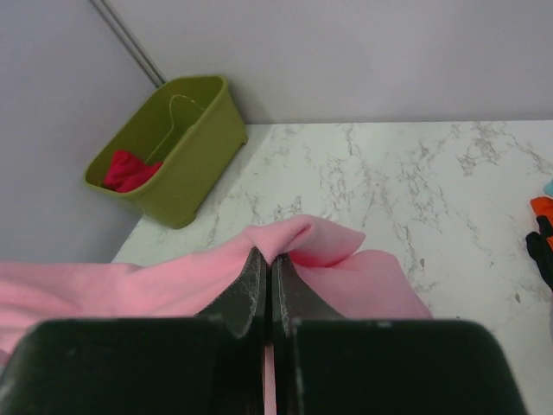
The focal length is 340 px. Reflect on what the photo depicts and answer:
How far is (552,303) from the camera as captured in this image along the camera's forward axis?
43.1 cm

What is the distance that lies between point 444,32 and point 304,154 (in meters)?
0.355

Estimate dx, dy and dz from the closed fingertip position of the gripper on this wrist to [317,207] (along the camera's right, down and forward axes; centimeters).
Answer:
(8.7, -2.2, 52.8)

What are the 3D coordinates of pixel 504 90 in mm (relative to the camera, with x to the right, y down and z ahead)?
(400, -206, 582)

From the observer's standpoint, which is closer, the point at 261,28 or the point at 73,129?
the point at 261,28

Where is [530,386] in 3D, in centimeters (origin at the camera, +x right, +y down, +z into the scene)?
(30.1, 21.0, 39.3)

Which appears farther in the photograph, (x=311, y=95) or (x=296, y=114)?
(x=296, y=114)

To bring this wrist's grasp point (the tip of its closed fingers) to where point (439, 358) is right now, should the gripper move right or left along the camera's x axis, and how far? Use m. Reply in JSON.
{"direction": "right", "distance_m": 0.017}

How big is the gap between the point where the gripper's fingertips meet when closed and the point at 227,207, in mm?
643

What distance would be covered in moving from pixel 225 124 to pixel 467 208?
1.779 feet

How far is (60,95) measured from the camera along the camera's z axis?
0.749 meters

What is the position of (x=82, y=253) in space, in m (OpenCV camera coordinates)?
(-0.483, 0.114, 0.841)

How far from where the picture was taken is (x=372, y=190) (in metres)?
0.647

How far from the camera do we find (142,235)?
2.783 ft

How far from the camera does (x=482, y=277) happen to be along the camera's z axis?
481mm

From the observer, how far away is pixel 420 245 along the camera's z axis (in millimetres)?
546

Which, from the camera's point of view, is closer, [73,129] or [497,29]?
[497,29]

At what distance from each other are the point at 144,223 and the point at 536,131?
862 mm

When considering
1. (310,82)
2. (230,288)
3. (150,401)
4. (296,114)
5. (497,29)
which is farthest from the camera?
(296,114)

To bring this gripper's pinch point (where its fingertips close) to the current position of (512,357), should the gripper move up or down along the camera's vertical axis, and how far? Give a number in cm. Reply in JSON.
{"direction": "down", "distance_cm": 16.4}

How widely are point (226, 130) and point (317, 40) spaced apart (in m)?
0.290

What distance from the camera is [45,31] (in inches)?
27.88

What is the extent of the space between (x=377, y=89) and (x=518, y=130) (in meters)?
0.266

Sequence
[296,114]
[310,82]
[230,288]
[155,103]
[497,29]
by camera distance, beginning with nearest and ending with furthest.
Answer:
[230,288], [497,29], [310,82], [296,114], [155,103]

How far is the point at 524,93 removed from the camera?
57.4cm

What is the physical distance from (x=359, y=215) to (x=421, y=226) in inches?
4.27

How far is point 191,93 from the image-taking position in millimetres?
930
